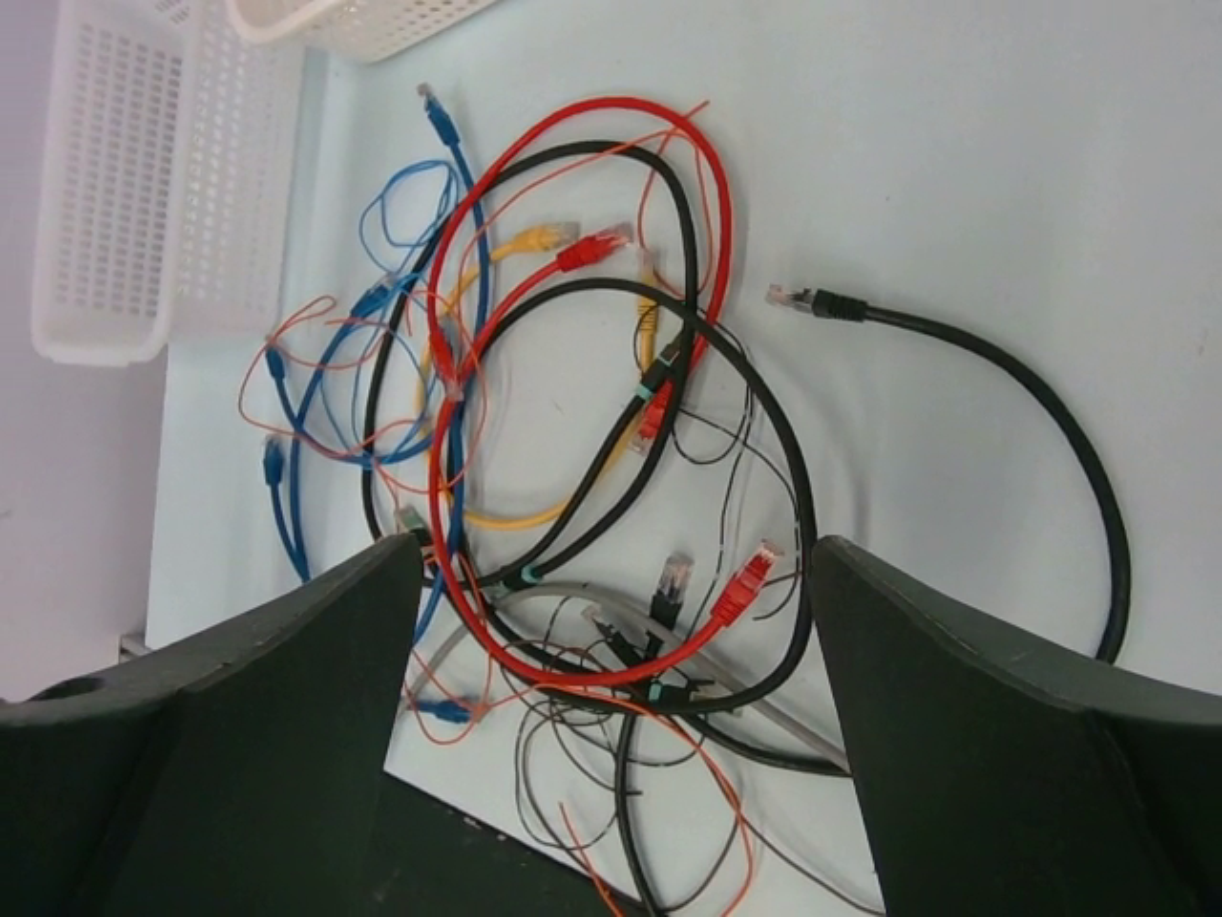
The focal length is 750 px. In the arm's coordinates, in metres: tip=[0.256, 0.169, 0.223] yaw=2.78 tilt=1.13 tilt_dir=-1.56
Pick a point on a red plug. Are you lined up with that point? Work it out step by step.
Red plug: pixel (749, 581)
Where the gripper would land if lowered vertically: (915, 544)
Offset right in the image ≈ -0.061 m
Offset up in the image ≈ -0.016 m
Image right, in the arm's axes = (cos(yaw), sin(yaw)) = (cos(2.78), sin(2.78)) = (-0.935, 0.354)
Image up, in the arm's axes = (-sin(yaw), cos(yaw)) = (-0.354, -0.935)
Move = offset right × image right + offset up × image up = -0.061 × (-0.935, 0.354) + (-0.016) × (-0.354, -0.935) = (0.063, -0.007) m
Target = tip + move = (0.256, 0.169) + (0.063, -0.007) = (0.319, 0.162) m
Distance to move = √(0.063² + (-0.007)²) = 0.063 m
Lined up (within 0.02 m)? 0.063 ≥ 0.02, so no
